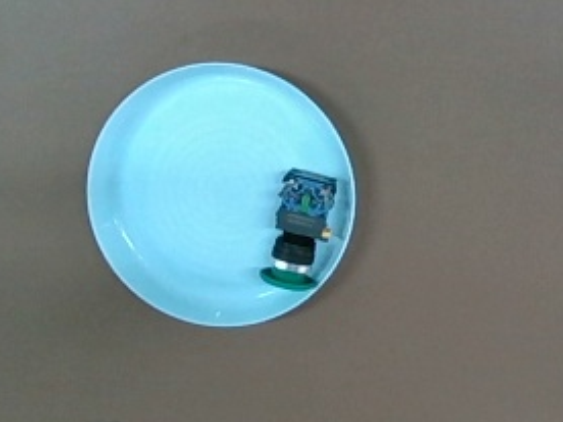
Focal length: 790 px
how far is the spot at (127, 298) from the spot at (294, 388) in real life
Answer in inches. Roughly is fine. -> ~5 inches
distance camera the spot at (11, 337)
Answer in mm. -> ~627 millimetres
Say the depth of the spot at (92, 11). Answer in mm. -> ~565 millimetres
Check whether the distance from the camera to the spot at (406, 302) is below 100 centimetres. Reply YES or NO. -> YES
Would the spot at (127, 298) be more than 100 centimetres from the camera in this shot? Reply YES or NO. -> NO
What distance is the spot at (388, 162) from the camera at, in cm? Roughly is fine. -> ~55 centimetres
